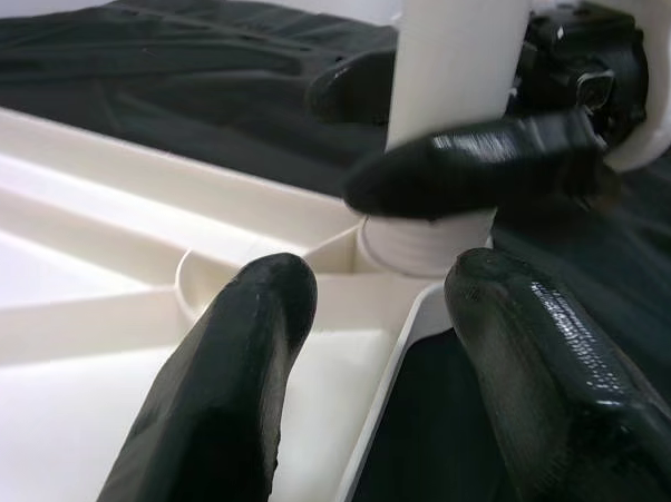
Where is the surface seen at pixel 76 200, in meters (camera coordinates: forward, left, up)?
(0.209, 0.119, 0.023)

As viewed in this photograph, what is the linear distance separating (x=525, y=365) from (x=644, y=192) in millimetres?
199

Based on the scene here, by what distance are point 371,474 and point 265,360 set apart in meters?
0.073

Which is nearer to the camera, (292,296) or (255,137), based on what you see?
(292,296)

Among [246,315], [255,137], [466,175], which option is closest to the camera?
[246,315]

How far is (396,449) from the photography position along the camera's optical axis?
0.406ft

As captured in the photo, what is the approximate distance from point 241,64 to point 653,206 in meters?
0.282

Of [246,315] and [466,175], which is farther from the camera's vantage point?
[466,175]

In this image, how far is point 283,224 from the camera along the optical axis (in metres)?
0.196

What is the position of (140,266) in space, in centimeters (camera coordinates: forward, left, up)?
(18.5, 7.9, -0.6)

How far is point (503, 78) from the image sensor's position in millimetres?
120

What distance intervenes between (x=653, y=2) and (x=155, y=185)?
0.656 ft

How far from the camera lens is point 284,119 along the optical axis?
0.271 m

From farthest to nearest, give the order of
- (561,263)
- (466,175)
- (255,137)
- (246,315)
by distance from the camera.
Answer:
(255,137)
(561,263)
(466,175)
(246,315)

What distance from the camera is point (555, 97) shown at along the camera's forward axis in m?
0.136

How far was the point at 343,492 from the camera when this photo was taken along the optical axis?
0.106 metres

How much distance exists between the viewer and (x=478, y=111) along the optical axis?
0.400 feet

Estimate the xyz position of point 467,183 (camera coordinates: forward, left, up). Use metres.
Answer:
(0.117, -0.034, 0.018)

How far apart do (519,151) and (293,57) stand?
281 millimetres

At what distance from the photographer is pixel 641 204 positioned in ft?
0.687

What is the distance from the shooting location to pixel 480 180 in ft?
0.384

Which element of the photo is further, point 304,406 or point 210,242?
point 210,242

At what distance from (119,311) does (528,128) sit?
5.39 inches
